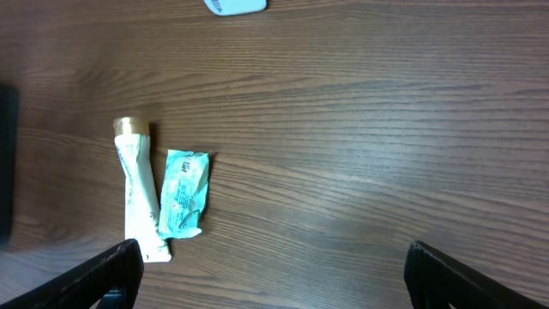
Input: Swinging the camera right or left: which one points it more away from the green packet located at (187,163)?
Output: Right
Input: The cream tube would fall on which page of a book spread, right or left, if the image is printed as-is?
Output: Left
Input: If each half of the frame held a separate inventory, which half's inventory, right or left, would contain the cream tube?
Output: Left
